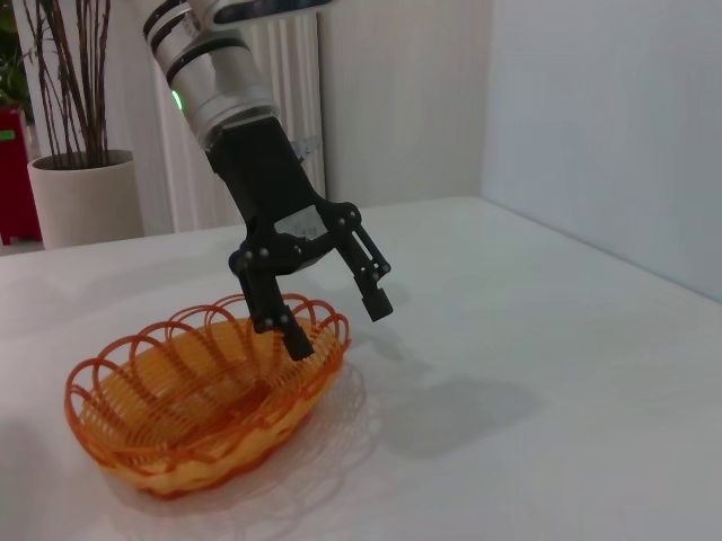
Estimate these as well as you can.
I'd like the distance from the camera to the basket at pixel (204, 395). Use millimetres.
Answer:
410 millimetres.
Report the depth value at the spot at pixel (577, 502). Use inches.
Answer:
13.0 inches.
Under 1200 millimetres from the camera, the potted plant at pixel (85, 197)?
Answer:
No.
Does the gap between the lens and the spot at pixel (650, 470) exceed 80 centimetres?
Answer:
No.
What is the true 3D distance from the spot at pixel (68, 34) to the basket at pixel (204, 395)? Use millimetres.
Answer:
2003 millimetres.
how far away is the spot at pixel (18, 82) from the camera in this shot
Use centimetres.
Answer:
243.7 centimetres.
